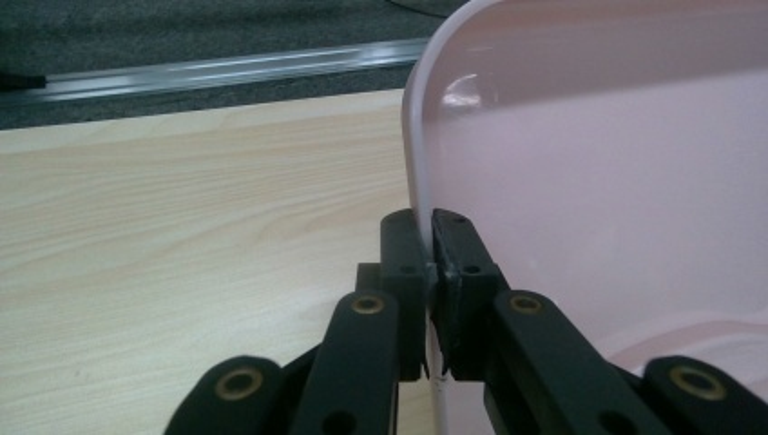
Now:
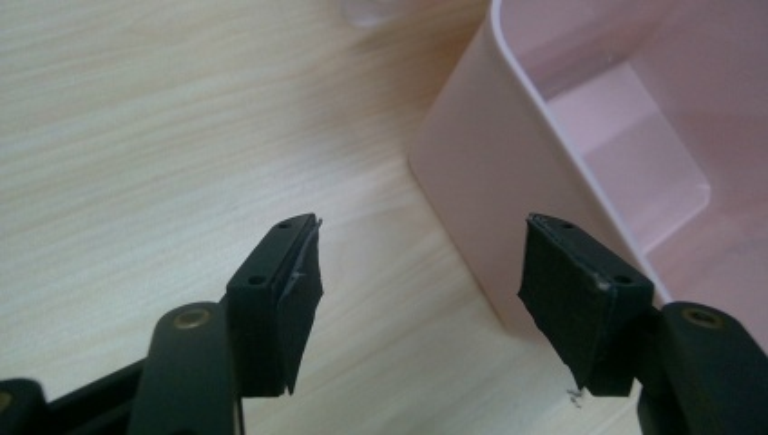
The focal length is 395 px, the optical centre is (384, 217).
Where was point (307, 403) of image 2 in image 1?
out of view
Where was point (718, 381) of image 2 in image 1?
on the gripper
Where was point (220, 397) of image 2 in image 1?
on the gripper
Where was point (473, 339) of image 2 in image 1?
out of view
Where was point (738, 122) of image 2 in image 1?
out of view
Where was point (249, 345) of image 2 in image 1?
on the gripper
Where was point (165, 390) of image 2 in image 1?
on the gripper
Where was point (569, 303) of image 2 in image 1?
on the gripper
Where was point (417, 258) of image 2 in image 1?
out of view
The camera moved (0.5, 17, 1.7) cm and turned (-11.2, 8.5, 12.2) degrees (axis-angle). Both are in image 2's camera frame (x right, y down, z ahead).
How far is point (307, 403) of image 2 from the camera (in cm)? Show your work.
Same point in image 1: out of view, so can't triangulate
Estimated depth ≈ 20.6 cm
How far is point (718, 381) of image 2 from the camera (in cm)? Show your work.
Same point in image 1: it moves with the camera, so can't triangulate
Estimated depth ≈ 5.3 cm
